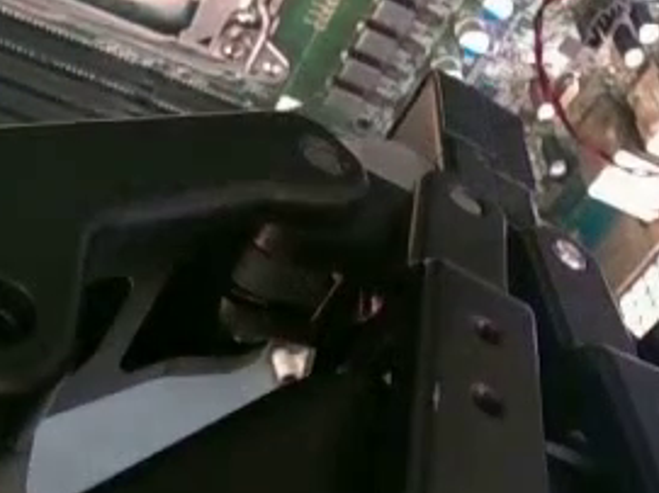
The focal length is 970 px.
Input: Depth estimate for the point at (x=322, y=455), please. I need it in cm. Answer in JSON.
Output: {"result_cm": 8}
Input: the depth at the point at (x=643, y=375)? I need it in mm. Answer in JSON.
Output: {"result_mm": 93}
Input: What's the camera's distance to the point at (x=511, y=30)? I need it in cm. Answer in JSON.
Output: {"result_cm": 26}
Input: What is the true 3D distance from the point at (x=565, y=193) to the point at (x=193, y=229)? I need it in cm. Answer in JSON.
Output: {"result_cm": 22}
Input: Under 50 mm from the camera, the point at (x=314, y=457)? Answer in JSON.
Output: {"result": false}
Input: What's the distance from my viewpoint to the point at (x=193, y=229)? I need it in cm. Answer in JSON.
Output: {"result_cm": 10}
